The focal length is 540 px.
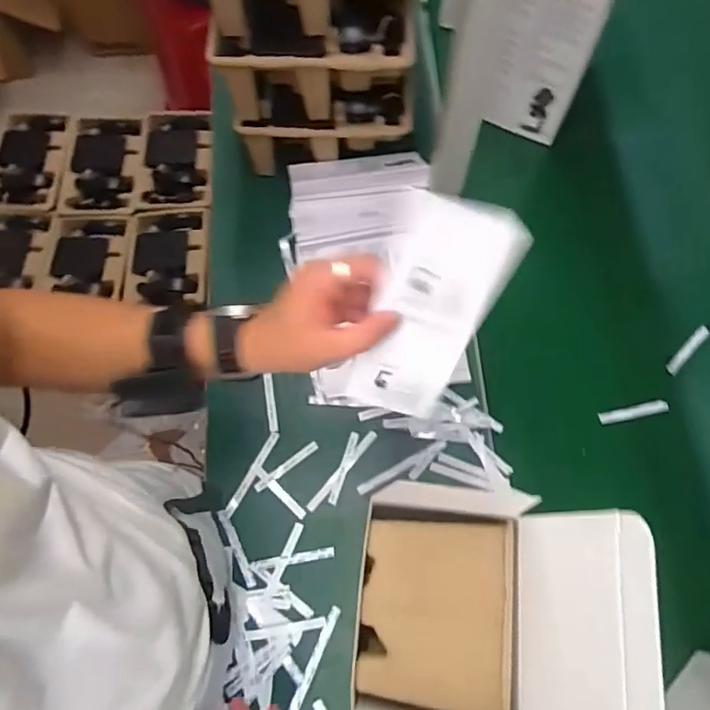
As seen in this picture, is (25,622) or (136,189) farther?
(136,189)

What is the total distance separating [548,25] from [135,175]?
0.78 m

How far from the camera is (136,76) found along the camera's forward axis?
5.911ft

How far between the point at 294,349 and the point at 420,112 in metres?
0.41

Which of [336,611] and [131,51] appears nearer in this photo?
[336,611]

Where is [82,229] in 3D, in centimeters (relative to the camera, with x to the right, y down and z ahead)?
(-51.5, -23.7, 102.7)

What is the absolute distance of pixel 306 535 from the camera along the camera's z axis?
630 mm

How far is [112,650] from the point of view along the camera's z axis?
0.34 meters

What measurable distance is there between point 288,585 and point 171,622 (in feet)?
0.80

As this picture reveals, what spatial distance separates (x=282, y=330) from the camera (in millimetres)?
398

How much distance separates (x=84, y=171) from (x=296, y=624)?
91.8 centimetres

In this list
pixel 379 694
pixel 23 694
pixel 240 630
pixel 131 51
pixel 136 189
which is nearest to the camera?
pixel 23 694

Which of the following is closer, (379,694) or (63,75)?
(379,694)

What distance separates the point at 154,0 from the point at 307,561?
1.50 metres

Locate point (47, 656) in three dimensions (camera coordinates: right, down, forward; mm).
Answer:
(-169, 165, 298)

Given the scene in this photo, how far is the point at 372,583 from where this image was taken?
0.42 m

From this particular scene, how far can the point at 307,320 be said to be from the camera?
38.9cm

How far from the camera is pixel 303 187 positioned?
2.325ft

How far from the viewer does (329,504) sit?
2.101 ft

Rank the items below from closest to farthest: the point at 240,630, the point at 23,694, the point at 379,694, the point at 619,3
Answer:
the point at 23,694, the point at 379,694, the point at 240,630, the point at 619,3

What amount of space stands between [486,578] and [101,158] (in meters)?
1.04

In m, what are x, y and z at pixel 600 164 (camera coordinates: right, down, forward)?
(0.369, -0.288, 0.820)

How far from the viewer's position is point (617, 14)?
790 mm
